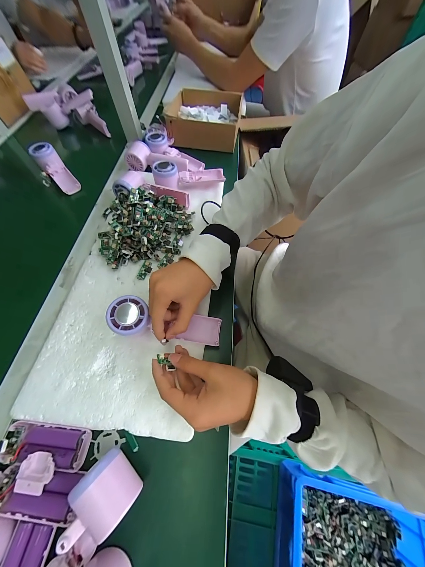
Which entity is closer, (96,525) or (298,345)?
(96,525)

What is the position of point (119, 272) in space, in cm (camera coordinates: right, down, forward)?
(-17.4, -2.2, 37.2)

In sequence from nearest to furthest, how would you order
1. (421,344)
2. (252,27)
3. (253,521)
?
1. (421,344)
2. (253,521)
3. (252,27)

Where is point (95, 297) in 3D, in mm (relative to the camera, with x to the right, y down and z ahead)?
(-205, 25, 347)

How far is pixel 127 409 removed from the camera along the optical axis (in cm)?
26.9

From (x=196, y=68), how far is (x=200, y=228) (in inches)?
28.82

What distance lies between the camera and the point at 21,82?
0.63m

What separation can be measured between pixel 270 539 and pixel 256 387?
0.52 metres

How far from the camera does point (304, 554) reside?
38.3 centimetres

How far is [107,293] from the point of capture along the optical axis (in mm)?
352

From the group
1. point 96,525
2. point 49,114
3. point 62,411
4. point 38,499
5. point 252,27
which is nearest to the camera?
point 96,525

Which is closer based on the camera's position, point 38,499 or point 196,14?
point 38,499

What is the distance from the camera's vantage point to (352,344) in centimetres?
21.8

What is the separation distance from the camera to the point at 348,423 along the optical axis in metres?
0.25

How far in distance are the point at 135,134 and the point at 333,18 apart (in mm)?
650

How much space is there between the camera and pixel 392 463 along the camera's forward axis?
0.21 metres

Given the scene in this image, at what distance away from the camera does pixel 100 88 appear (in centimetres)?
79.7

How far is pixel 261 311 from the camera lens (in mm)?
409

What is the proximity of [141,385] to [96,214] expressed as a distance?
0.39 meters

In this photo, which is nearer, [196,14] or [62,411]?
[62,411]

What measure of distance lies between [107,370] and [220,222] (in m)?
0.28

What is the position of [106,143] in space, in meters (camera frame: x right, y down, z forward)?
(-0.337, -0.445, 0.633)

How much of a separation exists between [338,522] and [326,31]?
123.7 centimetres
